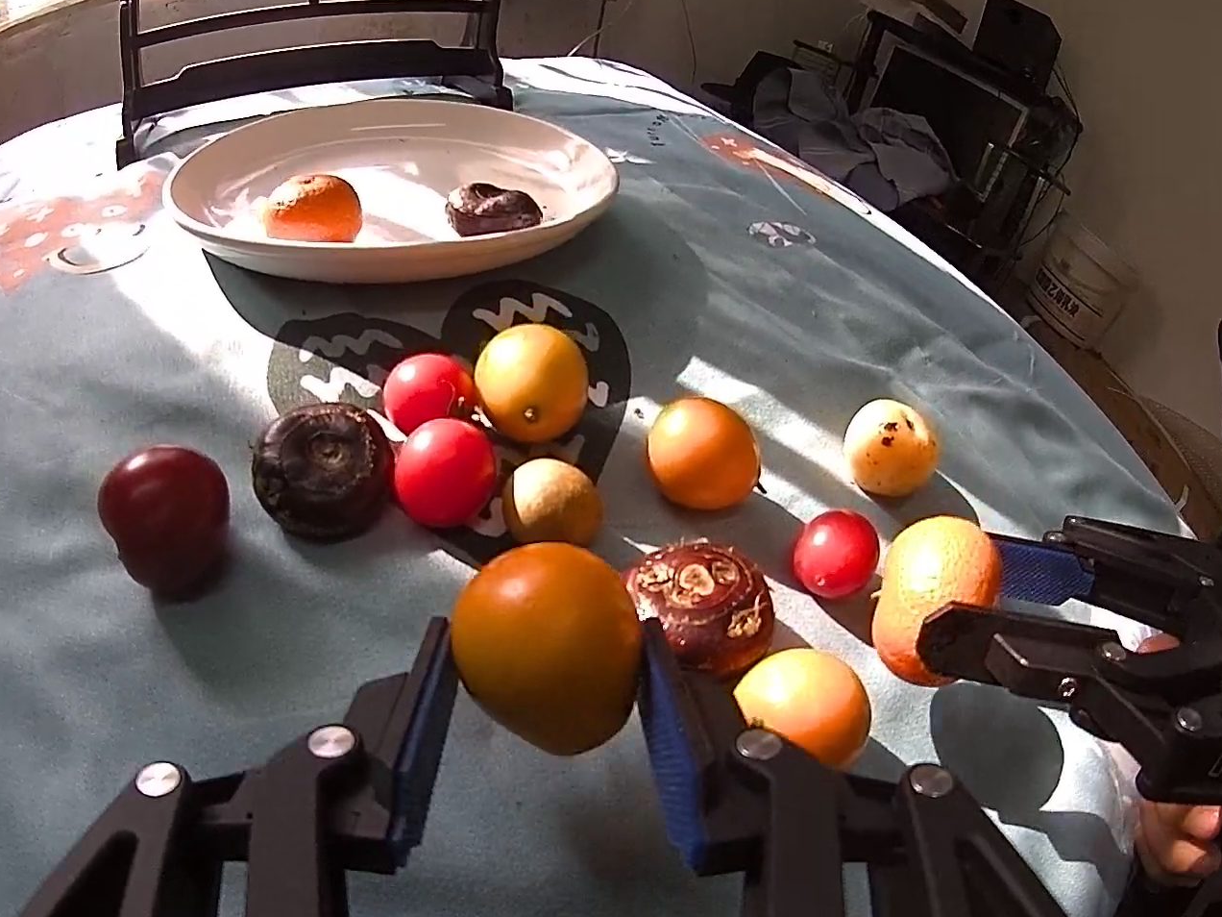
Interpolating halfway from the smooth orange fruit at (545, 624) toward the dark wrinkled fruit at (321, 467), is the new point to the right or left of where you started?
left
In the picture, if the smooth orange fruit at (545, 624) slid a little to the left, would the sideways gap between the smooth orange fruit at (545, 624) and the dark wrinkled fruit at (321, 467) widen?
no
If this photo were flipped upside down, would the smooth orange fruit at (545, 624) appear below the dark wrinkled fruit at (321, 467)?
no
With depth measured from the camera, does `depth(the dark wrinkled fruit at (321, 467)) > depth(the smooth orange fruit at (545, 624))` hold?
yes
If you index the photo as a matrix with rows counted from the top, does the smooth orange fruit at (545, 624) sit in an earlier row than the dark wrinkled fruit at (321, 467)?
no
